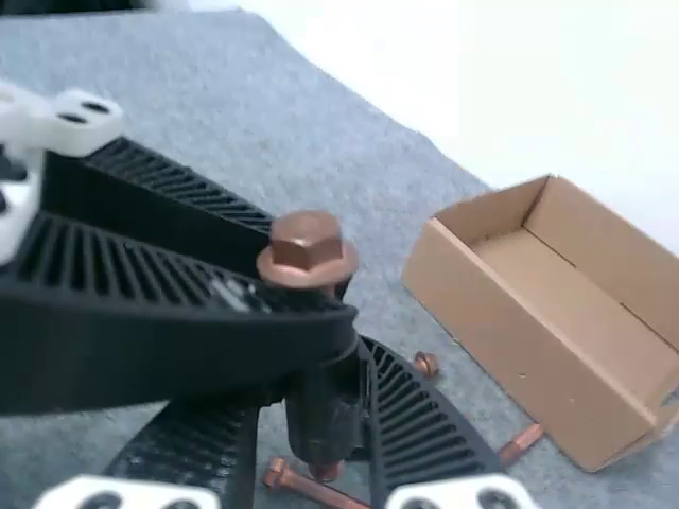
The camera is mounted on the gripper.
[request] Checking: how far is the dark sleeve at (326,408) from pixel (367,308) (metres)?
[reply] 0.238 meters
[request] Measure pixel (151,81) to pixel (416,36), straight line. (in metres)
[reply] 0.296 meters
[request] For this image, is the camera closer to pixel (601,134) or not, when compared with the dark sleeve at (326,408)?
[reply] Nope
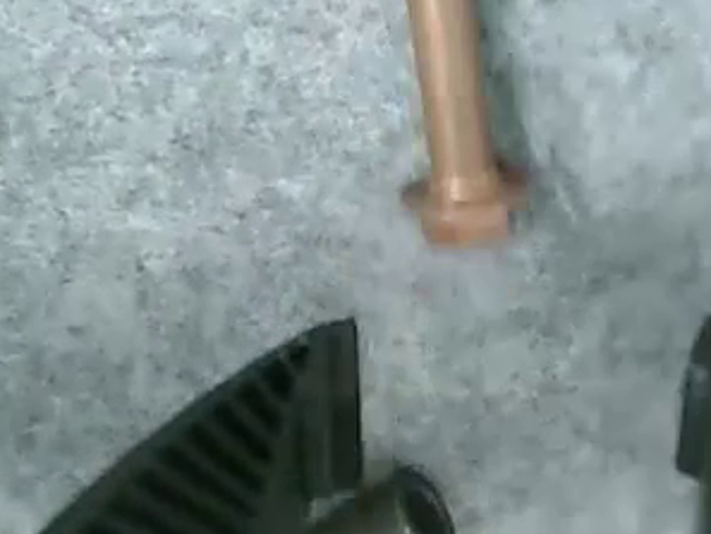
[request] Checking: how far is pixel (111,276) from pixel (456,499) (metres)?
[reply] 0.079 meters
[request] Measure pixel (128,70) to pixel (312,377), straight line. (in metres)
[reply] 0.075 meters
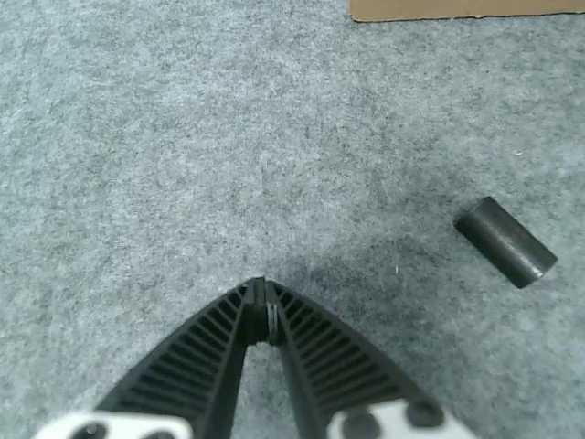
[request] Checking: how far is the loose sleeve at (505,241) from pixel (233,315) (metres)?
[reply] 0.108 meters
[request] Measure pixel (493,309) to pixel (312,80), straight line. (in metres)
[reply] 0.134 meters
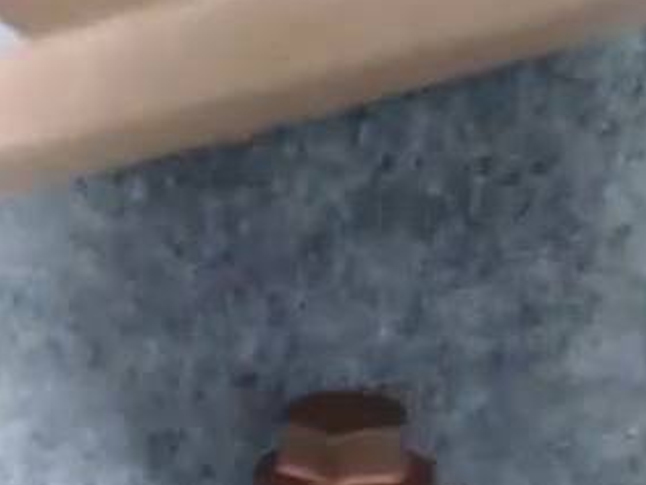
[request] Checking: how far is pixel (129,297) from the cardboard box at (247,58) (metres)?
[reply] 0.073 meters
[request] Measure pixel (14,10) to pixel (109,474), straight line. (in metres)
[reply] 0.056 meters
